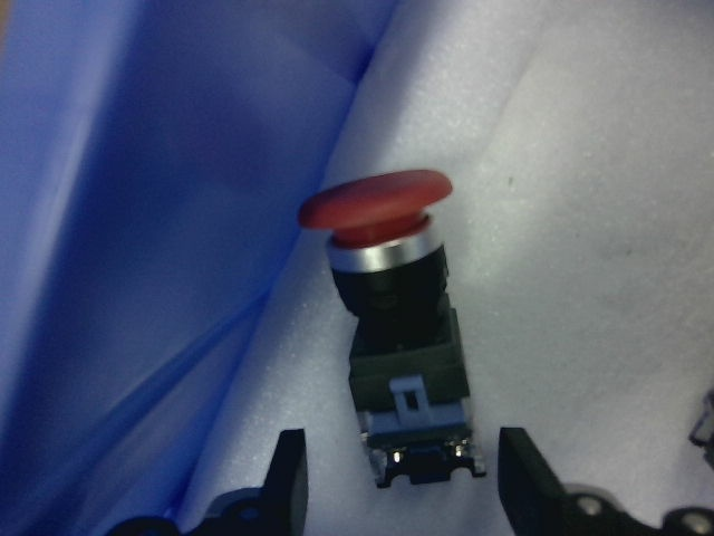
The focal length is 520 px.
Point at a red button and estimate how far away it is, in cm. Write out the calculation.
Location: (370, 211)
Endpoints: (305, 227), (451, 190)
Size in pixels = √((451 - 305)² + (227 - 190)²) = 151 px
Actual size ≈ 3.6 cm
Distance from the camera = focal length · actual size / size in pixels = 520 · 3.6 / 151 = 12.4 cm
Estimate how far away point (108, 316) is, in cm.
7.2
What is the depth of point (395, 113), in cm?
14.8
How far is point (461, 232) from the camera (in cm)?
15.3
